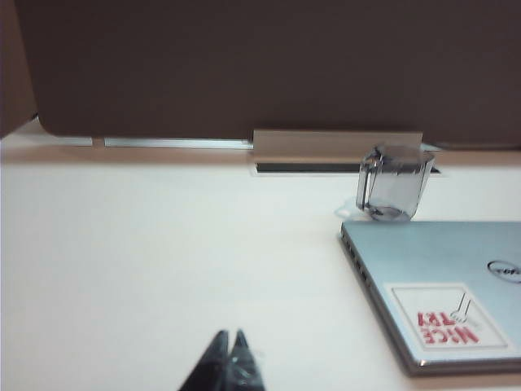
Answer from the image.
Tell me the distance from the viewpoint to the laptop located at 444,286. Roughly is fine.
roughly 39 cm
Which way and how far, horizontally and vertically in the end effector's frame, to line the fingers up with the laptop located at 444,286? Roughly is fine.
right: 19 cm, down: 19 cm
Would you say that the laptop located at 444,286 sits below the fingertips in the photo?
no
